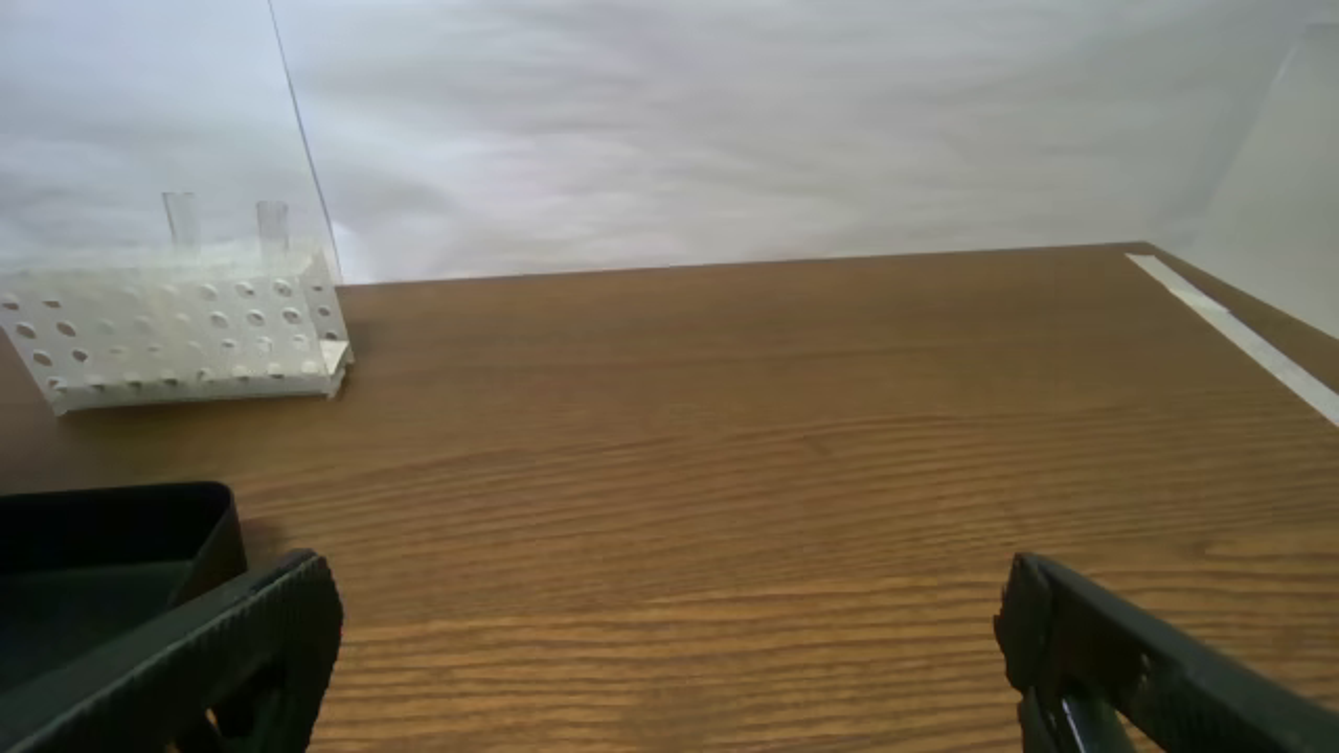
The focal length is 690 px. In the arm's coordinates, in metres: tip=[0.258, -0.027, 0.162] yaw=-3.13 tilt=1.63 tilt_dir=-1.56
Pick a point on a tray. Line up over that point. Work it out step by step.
Tray: pixel (105, 546)
Where the gripper would land: below the image
Gap right in the image ≈ -0.279 m
Gap up in the image ≈ 0.147 m
Image right, in the arm's axes = (cos(yaw), sin(yaw)) = (cos(-3.13), sin(-3.13)) = (-1.000, -0.012)
Image up, in the arm's axes = (-sin(yaw), cos(yaw)) = (0.012, -1.000)
Move = gap right × image right + gap up × image up = -0.279 × (-1.000, -0.012) + 0.147 × (0.012, -1.000) = (0.281, -0.144) m
New position = tip + move = (0.258, -0.027) + (0.281, -0.144) = (0.539, -0.171) m
Length of the move = √(0.281² + (-0.144)²) = 0.316 m
Lined up already (within 0.02 m)? 0.316 ≥ 0.02, so no
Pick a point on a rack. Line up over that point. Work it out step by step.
Rack: pixel (189, 333)
Where the gripper would land: below the image
Gap right in the image ≈ -0.322 m
Gap up in the image ≈ 0.289 m
Image right, in the arm's axes = (cos(yaw), sin(yaw)) = (cos(-3.13), sin(-3.13)) = (-1.000, -0.012)
Image up, in the arm's axes = (-sin(yaw), cos(yaw)) = (0.012, -1.000)
Move = gap right × image right + gap up × image up = -0.322 × (-1.000, -0.012) + 0.289 × (0.012, -1.000) = (0.325, -0.285) m
New position = tip + move = (0.258, -0.027) + (0.325, -0.285) = (0.583, -0.312) m
Length of the move = √(0.325² + (-0.285)²) = 0.432 m
Lined up already (within 0.02 m)? 0.432 ≥ 0.02, so no
